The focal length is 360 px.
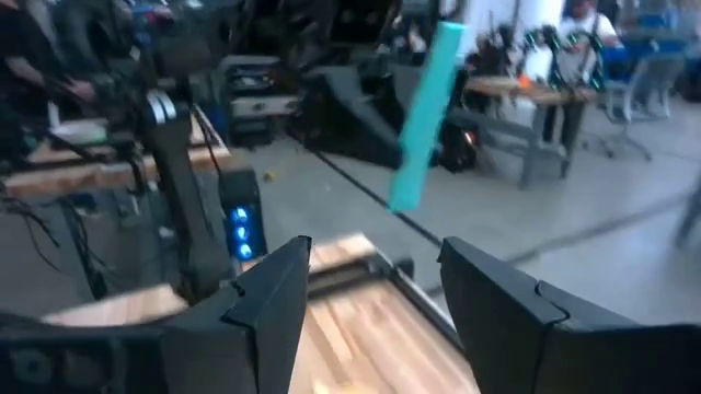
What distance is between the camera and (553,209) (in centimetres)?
303.9

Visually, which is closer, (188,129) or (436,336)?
(188,129)

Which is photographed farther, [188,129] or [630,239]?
[630,239]

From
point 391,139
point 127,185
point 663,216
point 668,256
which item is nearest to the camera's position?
point 391,139

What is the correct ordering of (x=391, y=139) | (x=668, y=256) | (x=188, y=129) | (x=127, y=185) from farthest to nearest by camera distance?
1. (x=668, y=256)
2. (x=127, y=185)
3. (x=188, y=129)
4. (x=391, y=139)

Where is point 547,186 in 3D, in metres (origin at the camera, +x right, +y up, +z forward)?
(1.940, 0.090, 3.469)

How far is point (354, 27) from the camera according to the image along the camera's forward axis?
24.4 cm

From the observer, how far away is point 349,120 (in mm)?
212

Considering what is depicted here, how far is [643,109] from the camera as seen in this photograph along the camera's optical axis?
13.925 feet

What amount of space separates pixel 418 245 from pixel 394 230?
0.257m

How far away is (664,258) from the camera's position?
2400 mm

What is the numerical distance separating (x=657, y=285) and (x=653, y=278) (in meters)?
0.063

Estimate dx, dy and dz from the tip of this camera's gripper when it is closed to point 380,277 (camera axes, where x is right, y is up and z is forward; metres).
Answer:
(0.059, -0.160, 0.671)

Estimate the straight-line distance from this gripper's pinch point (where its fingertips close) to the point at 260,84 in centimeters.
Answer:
15.8

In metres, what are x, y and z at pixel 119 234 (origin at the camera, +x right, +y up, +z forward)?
(-1.559, -0.266, 2.412)

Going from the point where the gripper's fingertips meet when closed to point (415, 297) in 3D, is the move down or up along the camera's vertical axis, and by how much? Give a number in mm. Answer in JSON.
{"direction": "down", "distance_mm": 185}

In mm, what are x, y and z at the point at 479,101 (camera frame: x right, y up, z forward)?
(1441, 1045, 3930)

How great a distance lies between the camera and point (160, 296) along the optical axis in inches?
28.39

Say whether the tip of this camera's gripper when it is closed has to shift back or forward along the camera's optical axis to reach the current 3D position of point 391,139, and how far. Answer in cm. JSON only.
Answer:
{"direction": "forward", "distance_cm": 8.6}

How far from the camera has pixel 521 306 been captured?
0.067 meters

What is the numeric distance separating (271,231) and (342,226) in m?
0.547

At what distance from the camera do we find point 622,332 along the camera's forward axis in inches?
1.82

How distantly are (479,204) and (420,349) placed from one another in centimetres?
272.3

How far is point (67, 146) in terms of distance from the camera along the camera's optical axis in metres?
1.598

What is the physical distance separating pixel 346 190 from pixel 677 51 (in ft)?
13.170

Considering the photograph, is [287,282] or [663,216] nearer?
[287,282]

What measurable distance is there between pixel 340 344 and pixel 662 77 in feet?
17.120
